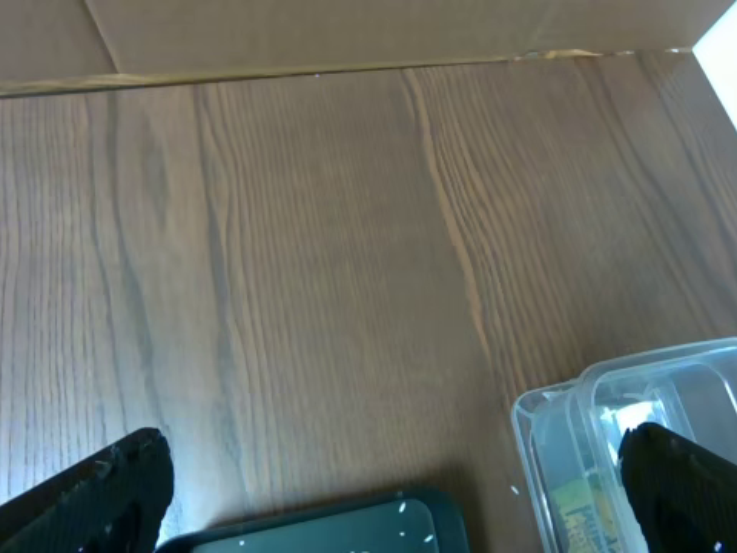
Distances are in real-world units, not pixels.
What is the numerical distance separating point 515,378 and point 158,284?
279 millimetres

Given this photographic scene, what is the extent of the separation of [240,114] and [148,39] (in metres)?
0.087

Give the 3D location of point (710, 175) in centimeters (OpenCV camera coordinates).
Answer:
(34.7, -10.2, 48.5)

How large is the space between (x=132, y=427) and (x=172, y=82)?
0.951 feet

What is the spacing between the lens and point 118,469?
8.1cm

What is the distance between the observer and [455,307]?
0.397 meters

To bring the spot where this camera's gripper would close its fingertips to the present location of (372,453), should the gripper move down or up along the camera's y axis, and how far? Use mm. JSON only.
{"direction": "down", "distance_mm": 90}

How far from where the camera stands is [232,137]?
431 millimetres

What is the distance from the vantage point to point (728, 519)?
6.5 cm

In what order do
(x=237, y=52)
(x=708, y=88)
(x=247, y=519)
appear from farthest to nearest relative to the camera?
(x=708, y=88)
(x=237, y=52)
(x=247, y=519)

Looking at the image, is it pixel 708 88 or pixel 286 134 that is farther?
pixel 708 88

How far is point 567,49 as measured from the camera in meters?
0.508

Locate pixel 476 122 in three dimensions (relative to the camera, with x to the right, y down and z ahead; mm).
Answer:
(103, -147, 470)

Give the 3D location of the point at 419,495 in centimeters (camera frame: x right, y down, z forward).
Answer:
(3.6, 15.0, 33.9)

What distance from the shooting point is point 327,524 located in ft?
1.066

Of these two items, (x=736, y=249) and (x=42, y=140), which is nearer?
(x=42, y=140)

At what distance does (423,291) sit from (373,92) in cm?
19.9

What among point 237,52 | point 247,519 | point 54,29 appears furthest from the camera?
point 237,52

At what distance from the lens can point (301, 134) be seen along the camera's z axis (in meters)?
0.441

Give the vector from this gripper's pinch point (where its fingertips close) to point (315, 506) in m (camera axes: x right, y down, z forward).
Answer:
(-0.039, 0.119, 0.238)

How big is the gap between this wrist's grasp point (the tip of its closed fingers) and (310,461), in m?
0.268

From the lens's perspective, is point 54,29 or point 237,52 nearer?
point 54,29

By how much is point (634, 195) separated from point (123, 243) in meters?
0.450

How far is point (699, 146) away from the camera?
49.8cm

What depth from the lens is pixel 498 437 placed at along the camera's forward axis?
363mm

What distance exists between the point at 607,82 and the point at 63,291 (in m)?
0.539

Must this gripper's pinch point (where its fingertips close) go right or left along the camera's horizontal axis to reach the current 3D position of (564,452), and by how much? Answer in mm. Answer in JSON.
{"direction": "right", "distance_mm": 134}
